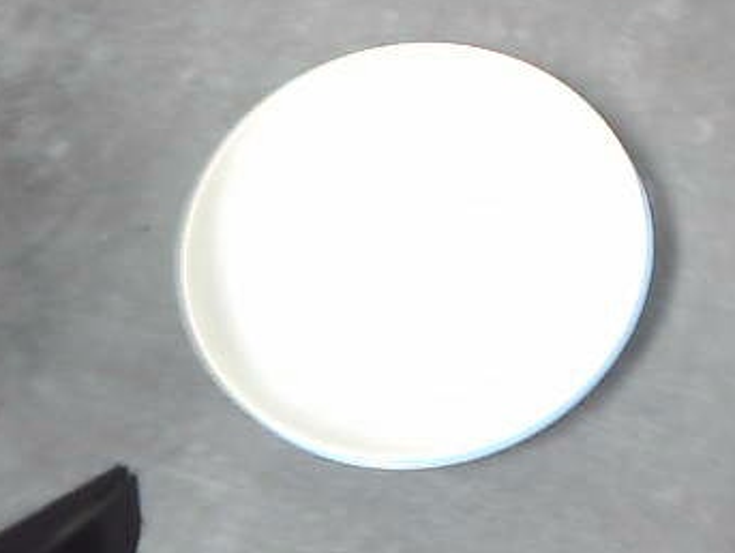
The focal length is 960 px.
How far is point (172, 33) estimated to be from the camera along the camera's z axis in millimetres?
553

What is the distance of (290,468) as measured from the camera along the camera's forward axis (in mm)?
415

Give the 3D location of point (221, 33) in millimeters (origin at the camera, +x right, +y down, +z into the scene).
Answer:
(-81, -136, 545)

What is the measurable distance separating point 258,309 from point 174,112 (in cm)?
14.1

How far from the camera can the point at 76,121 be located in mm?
536

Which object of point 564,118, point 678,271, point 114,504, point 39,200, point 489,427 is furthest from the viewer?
point 39,200

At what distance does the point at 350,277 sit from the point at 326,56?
0.465 ft

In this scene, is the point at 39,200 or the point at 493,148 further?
the point at 39,200

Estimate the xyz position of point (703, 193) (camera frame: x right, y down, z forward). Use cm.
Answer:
(15.3, -3.8, 42.8)

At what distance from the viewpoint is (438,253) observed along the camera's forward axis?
0.440 m

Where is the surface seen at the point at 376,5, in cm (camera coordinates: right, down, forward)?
(0.5, -14.9, 53.1)

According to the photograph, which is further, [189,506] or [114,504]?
[189,506]

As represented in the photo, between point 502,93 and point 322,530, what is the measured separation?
217 mm

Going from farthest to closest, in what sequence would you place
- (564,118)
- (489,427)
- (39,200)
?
(39,200)
(564,118)
(489,427)

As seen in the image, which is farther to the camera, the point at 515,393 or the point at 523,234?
the point at 523,234

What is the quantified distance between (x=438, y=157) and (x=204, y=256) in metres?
0.121

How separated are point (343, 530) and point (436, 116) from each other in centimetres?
20.1

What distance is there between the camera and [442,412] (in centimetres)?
40.2

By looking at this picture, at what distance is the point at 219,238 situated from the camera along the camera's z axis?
469 mm

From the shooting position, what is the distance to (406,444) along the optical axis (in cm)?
39.5

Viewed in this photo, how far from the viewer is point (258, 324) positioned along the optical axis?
44.0cm

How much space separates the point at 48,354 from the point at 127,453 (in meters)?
0.069

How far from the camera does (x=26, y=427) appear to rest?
17.91 inches
